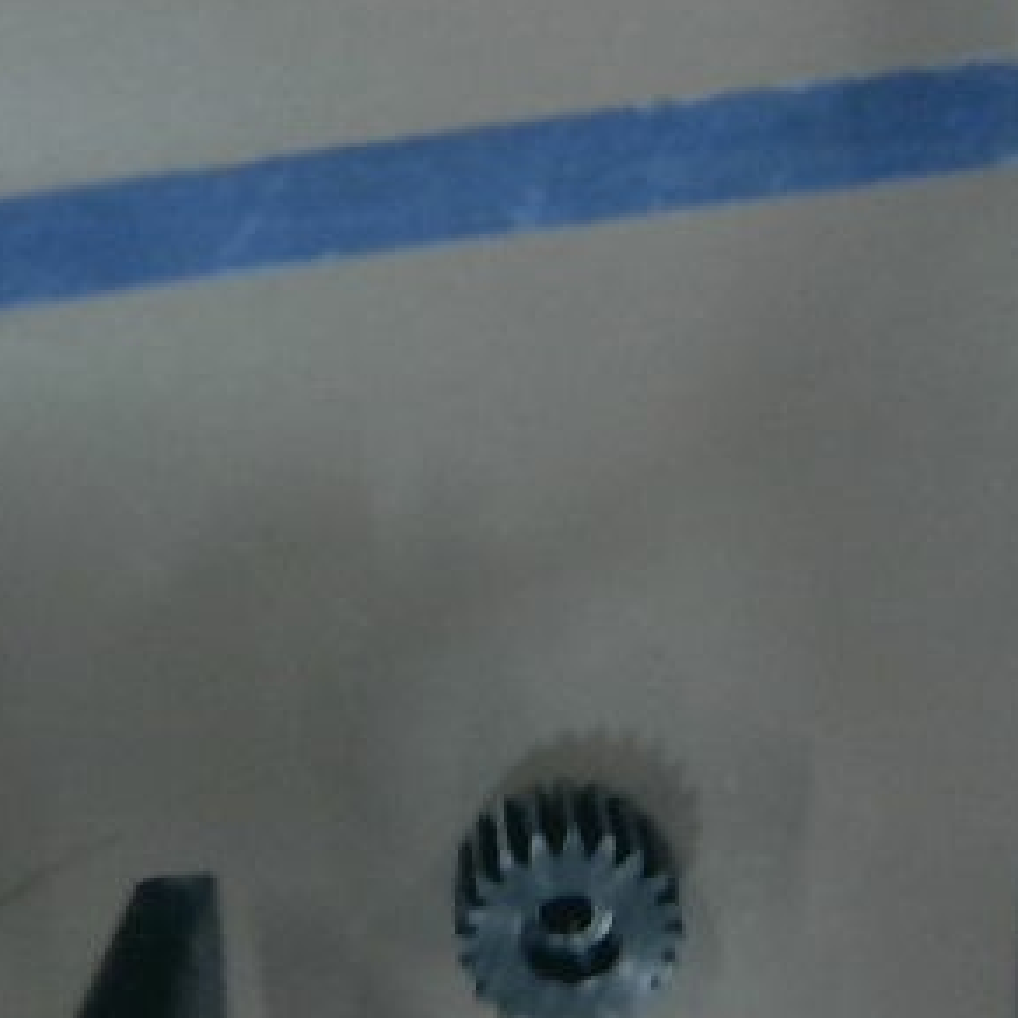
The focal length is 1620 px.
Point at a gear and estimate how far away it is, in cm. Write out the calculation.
Pixel: (568, 897)
Edges: (456, 907), (680, 907)
Size in the image = 680 − 456 = 224 px
Real size ≈ 2.2 cm
Depth = focal length × real size ÷ size in the image = 1620 × 2.2 ÷ 224 = 15.9 cm
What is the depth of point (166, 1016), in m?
0.126
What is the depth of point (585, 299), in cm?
15.1
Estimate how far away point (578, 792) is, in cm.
16.1
